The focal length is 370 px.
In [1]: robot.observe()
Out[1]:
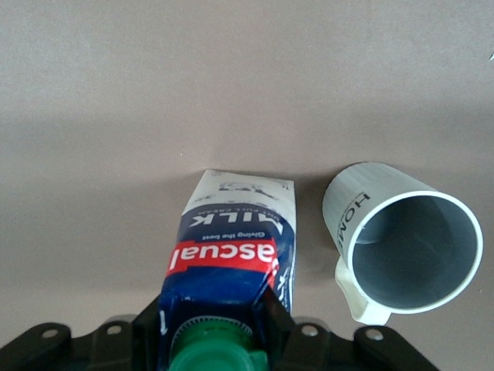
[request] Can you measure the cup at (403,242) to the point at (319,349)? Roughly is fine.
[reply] 8 inches
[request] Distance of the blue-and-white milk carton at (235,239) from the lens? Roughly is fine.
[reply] 6 inches
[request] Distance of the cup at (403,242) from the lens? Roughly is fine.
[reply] 12 inches
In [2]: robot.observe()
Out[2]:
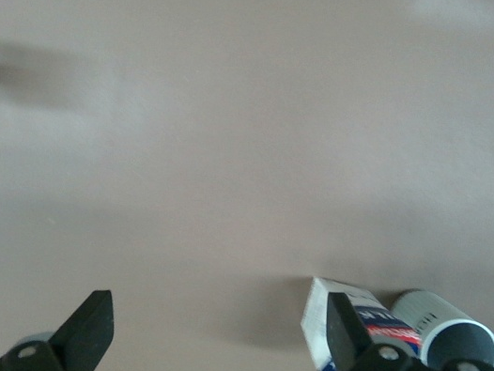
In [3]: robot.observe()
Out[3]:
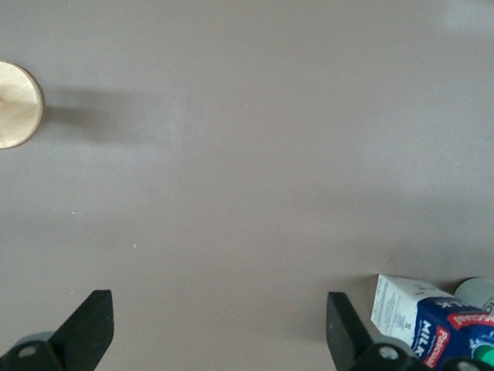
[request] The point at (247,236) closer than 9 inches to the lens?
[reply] nope
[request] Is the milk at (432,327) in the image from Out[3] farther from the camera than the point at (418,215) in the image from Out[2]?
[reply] nope
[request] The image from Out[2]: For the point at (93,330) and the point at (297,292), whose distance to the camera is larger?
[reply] the point at (297,292)
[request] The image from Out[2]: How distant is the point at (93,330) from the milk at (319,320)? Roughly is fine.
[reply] 13 inches
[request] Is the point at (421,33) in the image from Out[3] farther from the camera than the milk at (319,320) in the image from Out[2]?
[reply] yep
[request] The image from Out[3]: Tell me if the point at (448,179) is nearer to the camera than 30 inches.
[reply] yep
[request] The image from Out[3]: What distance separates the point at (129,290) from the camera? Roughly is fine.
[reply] 21 inches
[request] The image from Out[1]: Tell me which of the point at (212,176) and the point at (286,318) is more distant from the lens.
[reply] the point at (212,176)
